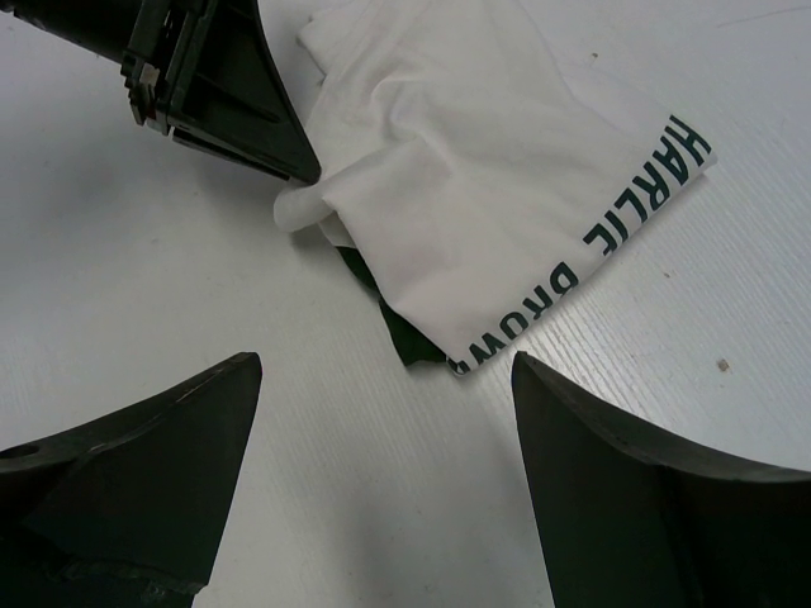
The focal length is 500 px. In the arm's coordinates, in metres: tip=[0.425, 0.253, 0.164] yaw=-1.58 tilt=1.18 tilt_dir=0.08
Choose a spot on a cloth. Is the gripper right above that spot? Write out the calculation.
Cloth: pixel (491, 170)
Going straight down, the gripper lands at: (447, 410)
Offset right in the picture ≈ 0.032 m
Offset up in the picture ≈ 0.124 m
Picture right, in the arm's axes = (cos(yaw), sin(yaw)) = (cos(-1.58), sin(-1.58)) = (-0.009, -1.000)
Picture up, in the arm's axes = (-sin(yaw), cos(yaw)) = (1.000, -0.009)
Move = offset right × picture right + offset up × picture up = 0.032 × (-0.009, -1.000) + 0.124 × (1.000, -0.009) = (0.124, -0.033) m
Goal = tip + move = (0.425, 0.253) + (0.124, -0.033) = (0.549, 0.220) m
Distance to move = √(0.124² + (-0.033)²) = 0.128 m
Lined up (within 0.02 m)? 0.128 ≥ 0.02, so no
